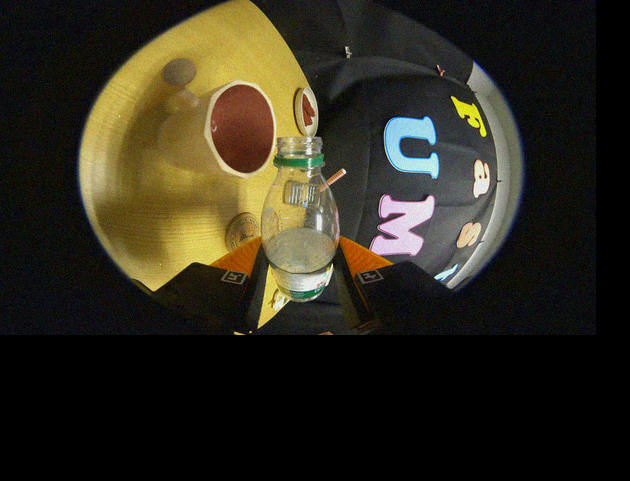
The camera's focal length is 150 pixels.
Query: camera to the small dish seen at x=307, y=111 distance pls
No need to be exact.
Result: The camera sees the small dish seen at x=307, y=111 at a depth of 56 cm.
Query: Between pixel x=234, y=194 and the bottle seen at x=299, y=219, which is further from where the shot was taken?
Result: Ranking the bottle seen at x=299, y=219 and pixel x=234, y=194 by depth, the farther comes out as pixel x=234, y=194.
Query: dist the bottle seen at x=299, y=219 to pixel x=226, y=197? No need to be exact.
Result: The 3D distance between the bottle seen at x=299, y=219 and pixel x=226, y=197 comes to 20 cm.
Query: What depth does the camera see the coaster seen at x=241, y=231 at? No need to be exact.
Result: Seen from the camera, the coaster seen at x=241, y=231 lies at a depth of 26 cm.
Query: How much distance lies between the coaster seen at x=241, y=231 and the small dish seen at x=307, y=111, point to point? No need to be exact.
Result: The distance separating the coaster seen at x=241, y=231 and the small dish seen at x=307, y=111 is roughly 52 cm.
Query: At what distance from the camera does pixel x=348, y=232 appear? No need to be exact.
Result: The estimated depth of pixel x=348, y=232 from the camera is 61 cm.
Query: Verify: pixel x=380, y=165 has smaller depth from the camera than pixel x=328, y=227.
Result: no
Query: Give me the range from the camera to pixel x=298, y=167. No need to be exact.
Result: Relative to the camera, pixel x=298, y=167 sits at a depth of 9 cm.
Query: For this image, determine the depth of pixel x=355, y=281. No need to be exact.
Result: The depth of pixel x=355, y=281 is 6 cm.
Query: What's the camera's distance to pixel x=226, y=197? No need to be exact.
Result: Pixel x=226, y=197 lies at roughly 25 cm from the camera.
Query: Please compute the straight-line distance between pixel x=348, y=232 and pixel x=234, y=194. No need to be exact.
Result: Between pixel x=348, y=232 and pixel x=234, y=194, the distance is 54 cm.
